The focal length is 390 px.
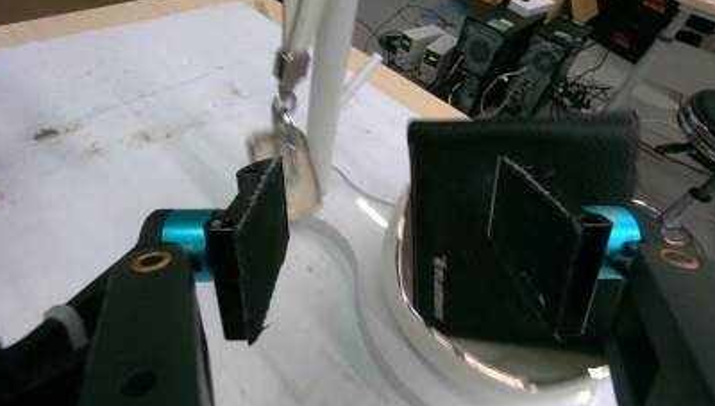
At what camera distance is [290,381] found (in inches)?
8.48

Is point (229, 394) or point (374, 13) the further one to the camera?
point (374, 13)

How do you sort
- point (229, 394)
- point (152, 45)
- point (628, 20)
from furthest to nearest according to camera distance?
point (628, 20), point (152, 45), point (229, 394)

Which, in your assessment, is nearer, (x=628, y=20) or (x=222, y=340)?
(x=222, y=340)

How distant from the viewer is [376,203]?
296 millimetres

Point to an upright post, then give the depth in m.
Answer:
[328, 92], 0.230 m

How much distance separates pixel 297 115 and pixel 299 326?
21.3 centimetres

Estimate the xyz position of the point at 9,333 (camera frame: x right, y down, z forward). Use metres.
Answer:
(-0.188, 0.071, 0.209)

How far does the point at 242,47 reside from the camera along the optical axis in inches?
17.46

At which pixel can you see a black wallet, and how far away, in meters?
(454,197), 0.188 meters

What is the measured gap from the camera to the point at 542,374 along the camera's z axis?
0.166m

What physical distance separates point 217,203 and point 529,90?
5.071ft

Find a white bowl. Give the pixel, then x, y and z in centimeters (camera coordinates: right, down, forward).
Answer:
(481, 372), at (5.4, 7.4, 16.8)

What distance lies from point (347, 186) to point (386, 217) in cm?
4.1

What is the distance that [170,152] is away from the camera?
1.039 feet

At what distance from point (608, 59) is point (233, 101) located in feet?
7.897

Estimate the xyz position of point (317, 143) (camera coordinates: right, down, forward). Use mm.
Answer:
(-26, -39, 257)

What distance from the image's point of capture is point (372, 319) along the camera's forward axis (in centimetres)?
23.3

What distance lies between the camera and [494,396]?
0.703 ft

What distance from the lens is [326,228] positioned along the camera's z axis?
0.920ft
